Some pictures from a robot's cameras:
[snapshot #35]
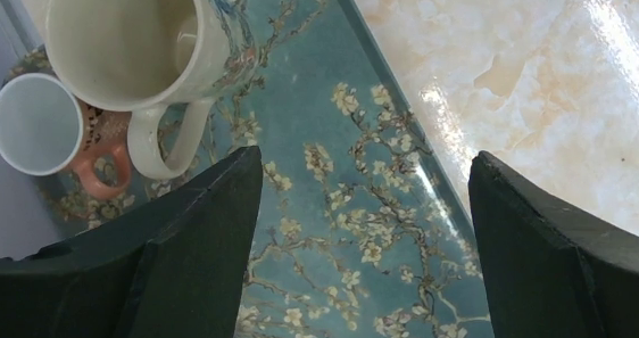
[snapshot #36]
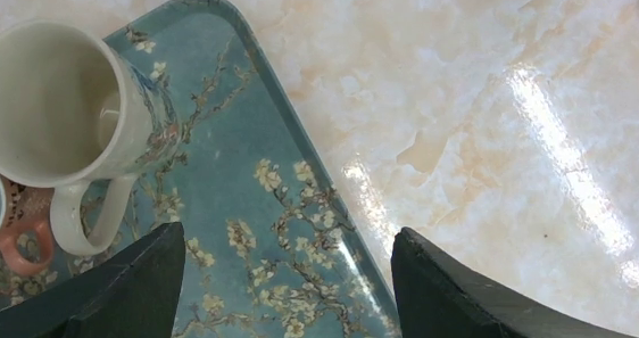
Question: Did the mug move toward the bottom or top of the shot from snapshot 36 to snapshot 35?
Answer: top

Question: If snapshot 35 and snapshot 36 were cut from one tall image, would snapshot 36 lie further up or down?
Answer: up

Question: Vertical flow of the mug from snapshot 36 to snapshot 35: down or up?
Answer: up

